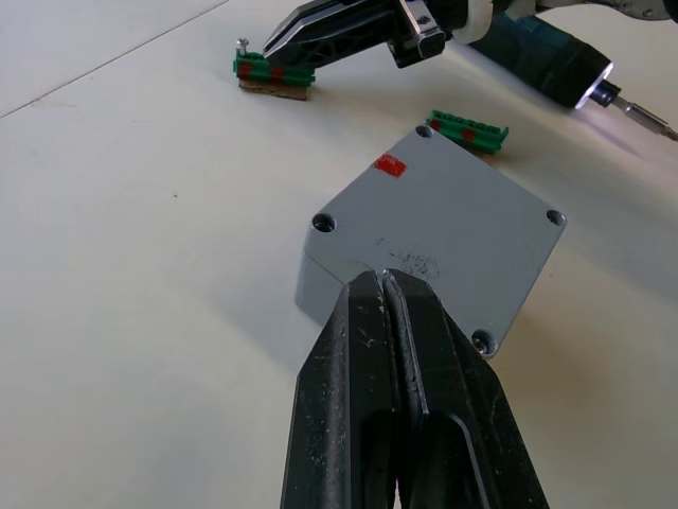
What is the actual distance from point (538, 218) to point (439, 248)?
48mm

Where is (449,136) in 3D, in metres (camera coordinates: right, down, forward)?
(0.065, -0.069, 0.245)

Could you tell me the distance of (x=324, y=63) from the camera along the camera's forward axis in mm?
241

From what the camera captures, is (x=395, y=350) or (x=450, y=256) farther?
(x=450, y=256)

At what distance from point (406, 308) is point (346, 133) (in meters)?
0.19

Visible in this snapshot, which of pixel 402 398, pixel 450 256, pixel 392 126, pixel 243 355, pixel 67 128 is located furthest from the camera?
pixel 392 126

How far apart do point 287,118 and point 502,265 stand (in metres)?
0.15

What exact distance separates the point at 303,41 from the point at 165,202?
11.4 cm

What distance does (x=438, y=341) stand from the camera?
6.7 cm

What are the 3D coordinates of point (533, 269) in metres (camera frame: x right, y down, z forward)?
(0.068, 0.006, 0.146)

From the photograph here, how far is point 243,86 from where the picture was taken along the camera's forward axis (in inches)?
9.73

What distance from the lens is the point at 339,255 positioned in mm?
136

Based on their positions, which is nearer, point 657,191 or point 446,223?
point 446,223

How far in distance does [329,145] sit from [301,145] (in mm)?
16

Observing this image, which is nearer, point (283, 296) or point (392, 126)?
point (283, 296)

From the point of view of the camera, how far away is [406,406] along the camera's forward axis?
61mm

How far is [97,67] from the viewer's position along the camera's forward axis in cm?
24.0

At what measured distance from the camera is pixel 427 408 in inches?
2.23

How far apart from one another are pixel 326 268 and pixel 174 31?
0.713 feet

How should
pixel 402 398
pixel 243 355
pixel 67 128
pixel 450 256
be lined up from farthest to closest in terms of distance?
pixel 67 128 → pixel 243 355 → pixel 450 256 → pixel 402 398

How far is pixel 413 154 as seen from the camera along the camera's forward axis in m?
0.17

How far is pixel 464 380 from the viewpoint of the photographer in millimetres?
62

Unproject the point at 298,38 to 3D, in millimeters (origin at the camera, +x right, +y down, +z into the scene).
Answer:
(-22, -117, 225)
